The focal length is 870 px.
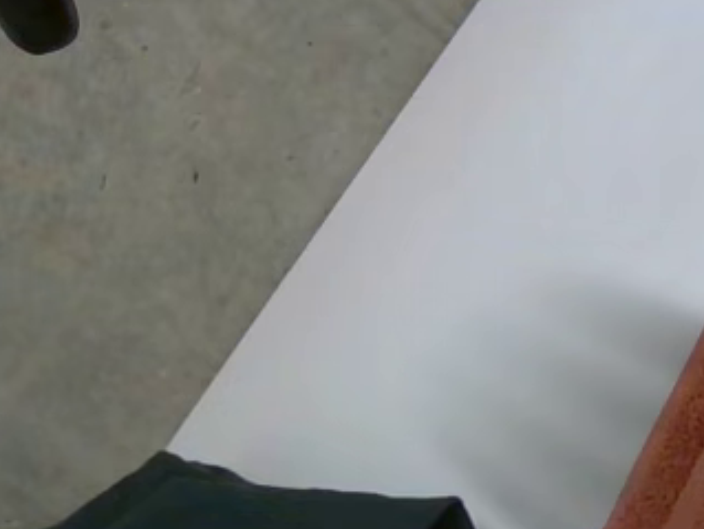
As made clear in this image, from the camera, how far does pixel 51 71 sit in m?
0.600

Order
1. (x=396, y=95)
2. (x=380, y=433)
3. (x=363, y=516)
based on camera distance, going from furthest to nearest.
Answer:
(x=396, y=95)
(x=380, y=433)
(x=363, y=516)

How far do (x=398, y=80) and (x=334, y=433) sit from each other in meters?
0.327

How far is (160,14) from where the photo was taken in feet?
2.008

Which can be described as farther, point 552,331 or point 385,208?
point 385,208

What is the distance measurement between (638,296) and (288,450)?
0.236 metres

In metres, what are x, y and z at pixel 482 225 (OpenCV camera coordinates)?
(0.066, -0.020, 0.440)

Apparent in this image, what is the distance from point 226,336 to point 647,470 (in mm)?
450

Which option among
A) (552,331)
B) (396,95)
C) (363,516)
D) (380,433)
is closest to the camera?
(363,516)

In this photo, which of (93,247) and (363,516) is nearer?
(363,516)

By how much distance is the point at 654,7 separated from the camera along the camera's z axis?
42.2 centimetres

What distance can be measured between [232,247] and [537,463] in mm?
398

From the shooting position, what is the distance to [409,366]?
0.419 metres

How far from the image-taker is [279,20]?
0.637 meters

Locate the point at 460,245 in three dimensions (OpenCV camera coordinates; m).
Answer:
(0.056, -0.010, 0.450)

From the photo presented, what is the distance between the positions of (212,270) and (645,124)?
1.237 ft

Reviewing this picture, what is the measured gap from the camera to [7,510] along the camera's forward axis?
65.3 centimetres

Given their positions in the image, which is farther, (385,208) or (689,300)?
(385,208)

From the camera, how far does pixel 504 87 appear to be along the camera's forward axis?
1.728 feet

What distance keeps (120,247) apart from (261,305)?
0.376ft

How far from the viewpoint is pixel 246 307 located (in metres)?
0.672

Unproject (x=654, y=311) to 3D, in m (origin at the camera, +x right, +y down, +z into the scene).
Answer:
(0.106, 0.017, 0.301)

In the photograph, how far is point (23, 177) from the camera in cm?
60.8
